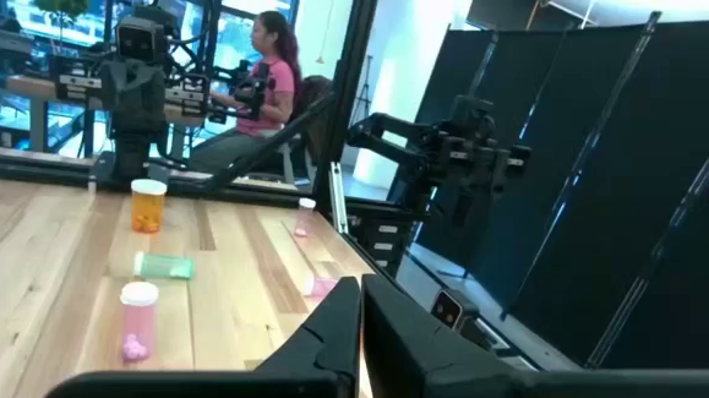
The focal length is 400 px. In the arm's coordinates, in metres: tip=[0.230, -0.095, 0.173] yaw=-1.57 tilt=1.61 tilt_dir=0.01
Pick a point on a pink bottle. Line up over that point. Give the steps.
Pink bottle: pixel (138, 293)
Where the gripper would land: below the image
Offset right in the image ≈ -0.130 m
Offset up in the image ≈ 0.184 m
Image right, in the arm's axes = (cos(yaw), sin(yaw)) = (cos(-1.57), sin(-1.57)) = (0.001, -1.000)
Image up, in the arm's axes = (-sin(yaw), cos(yaw)) = (1.000, 0.001)
Move = offset right * image right + offset up * image up = -0.130 * (0.001, -1.000) + 0.184 * (1.000, 0.001) = (0.184, 0.130) m
Goal = tip + move = (0.230, -0.095) + (0.184, 0.130) = (0.414, 0.035) m
Length of the move = sqrt(0.184^2 + 0.130^2) = 0.225 m
Lined up already (within 0.02 m)? 0.225 >= 0.02, so no
